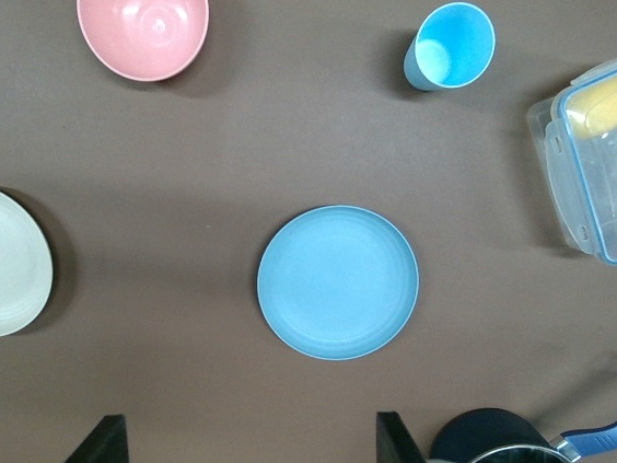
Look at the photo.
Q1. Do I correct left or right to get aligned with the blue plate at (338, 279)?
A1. Right.

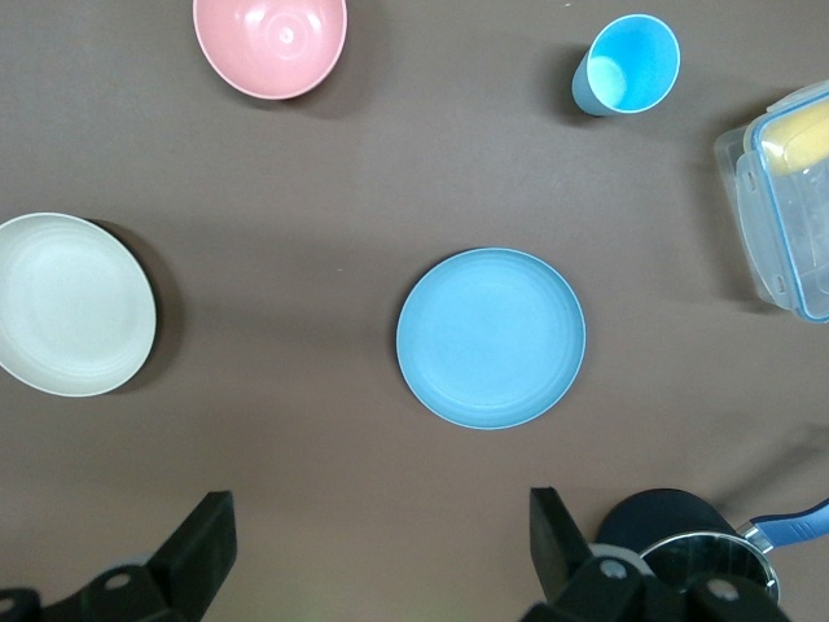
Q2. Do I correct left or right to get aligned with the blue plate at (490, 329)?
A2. Right.

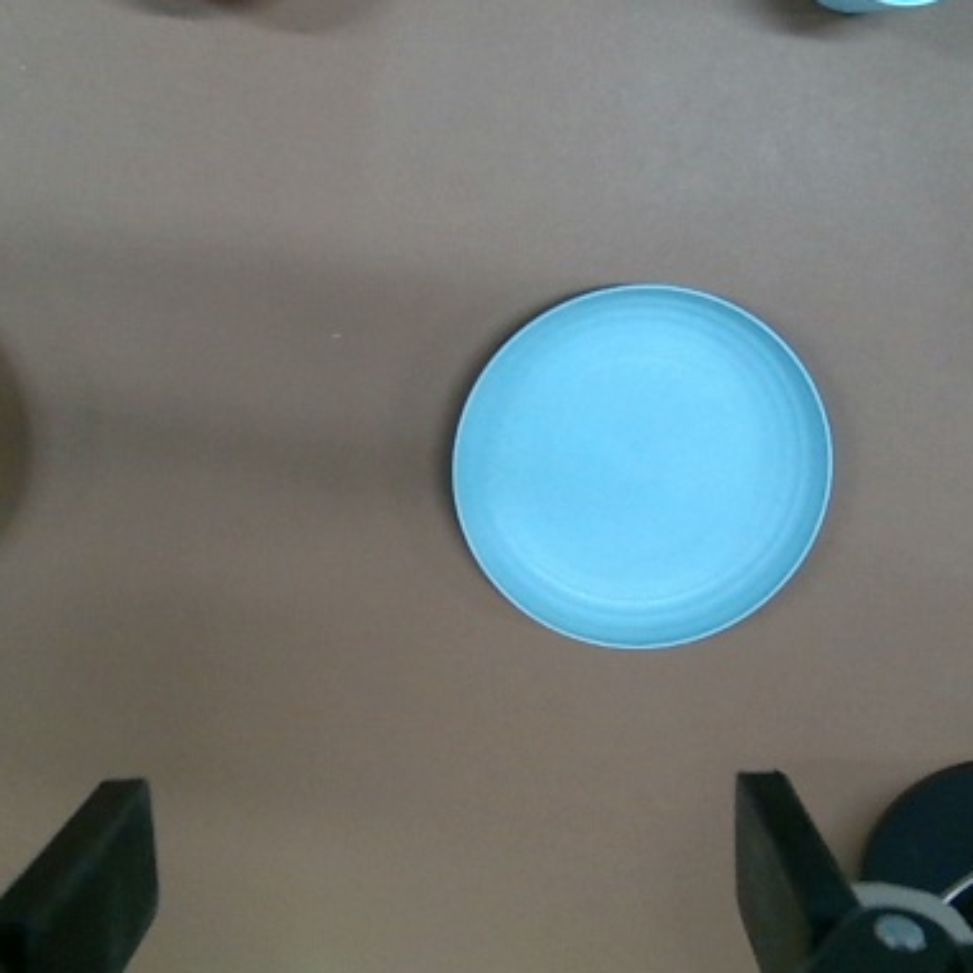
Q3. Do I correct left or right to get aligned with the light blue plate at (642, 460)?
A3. Right.

